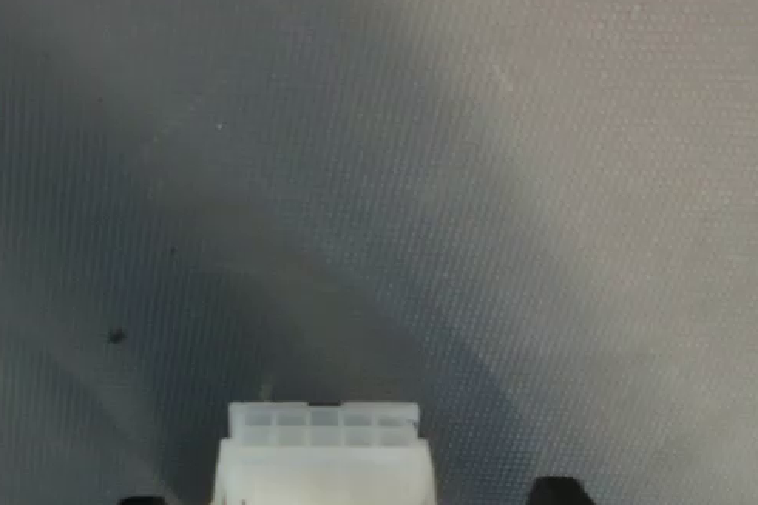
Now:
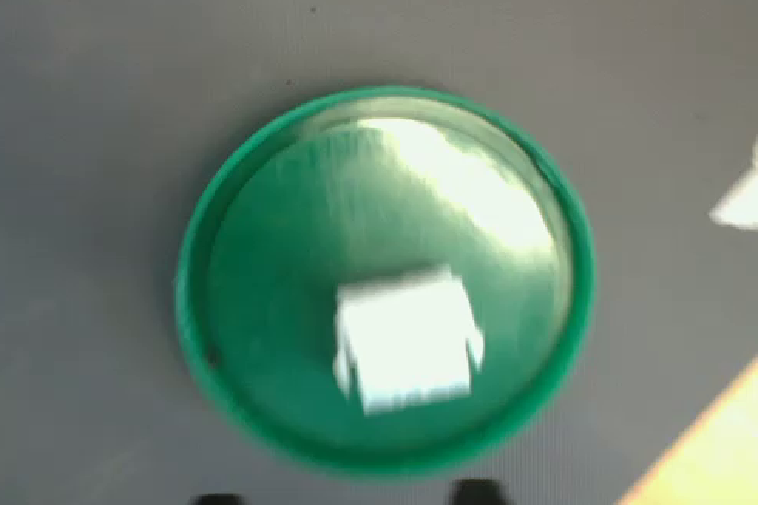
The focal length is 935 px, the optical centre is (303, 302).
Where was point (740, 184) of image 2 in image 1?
out of view
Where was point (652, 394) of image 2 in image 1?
out of view
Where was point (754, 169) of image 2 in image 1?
out of view
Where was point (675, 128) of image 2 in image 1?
out of view
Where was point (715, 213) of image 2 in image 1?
out of view
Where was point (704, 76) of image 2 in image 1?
out of view
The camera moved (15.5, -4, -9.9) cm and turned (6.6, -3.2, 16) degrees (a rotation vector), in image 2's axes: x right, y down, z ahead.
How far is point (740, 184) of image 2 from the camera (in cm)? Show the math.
Same point in image 1: out of view, so can't triangulate
Estimated depth: about 20.7 cm
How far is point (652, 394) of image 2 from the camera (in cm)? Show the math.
Same point in image 1: out of view, so can't triangulate
Estimated depth: about 22.1 cm
